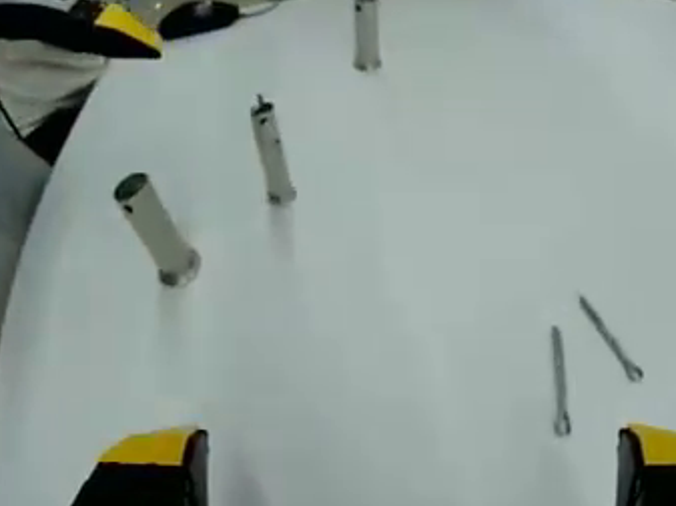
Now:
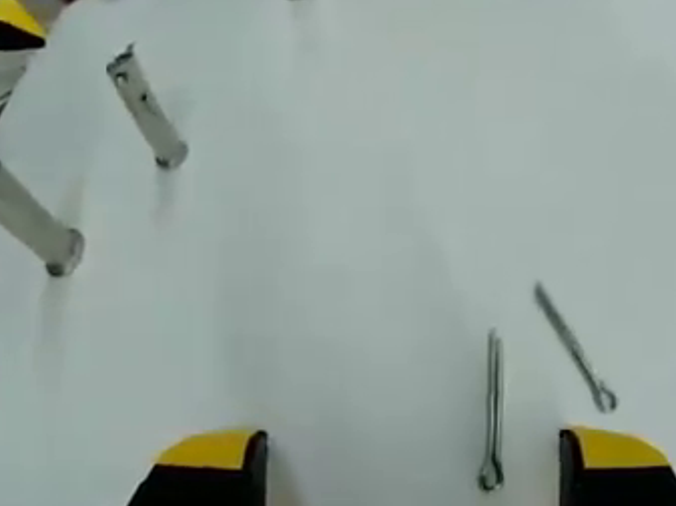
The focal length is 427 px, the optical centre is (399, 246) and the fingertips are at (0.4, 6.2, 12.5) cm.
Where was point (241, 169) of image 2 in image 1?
[346, 210]
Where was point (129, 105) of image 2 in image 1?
[260, 146]
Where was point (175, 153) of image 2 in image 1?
[286, 192]
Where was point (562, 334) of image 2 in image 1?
[600, 328]
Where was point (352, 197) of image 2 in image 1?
[439, 235]
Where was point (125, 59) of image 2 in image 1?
[268, 108]
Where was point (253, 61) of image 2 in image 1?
[338, 121]
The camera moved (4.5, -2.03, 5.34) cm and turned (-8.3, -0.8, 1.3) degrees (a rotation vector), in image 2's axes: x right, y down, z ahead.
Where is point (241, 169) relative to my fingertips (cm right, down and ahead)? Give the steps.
Same point in image 1: (346, 210)
Lens distortion: too large to triangulate
Depth by eye: about 18.3 cm
Right of the camera: about -7.2 cm
Down from the camera: about -3.5 cm
From the fingertips = (right, down, depth) - fingertips = (-7.2, -3.5, 18.3) - (0.4, 6.2, 12.5) = (-7.6, -9.7, 5.8) cm
Between the fingers? no
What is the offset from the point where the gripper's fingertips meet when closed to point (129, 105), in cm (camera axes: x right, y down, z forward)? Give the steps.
Same point in image 1: (260, 146)
Lens distortion: too large to triangulate
Depth by eye: about 15.1 cm
Right of the camera: about -11.8 cm
Down from the camera: about -6.1 cm
From the fingertips = (right, down, depth) - fingertips = (-11.8, -6.1, 15.1) - (0.4, 6.2, 12.5) = (-12.2, -12.3, 2.6) cm
Between the fingers? no
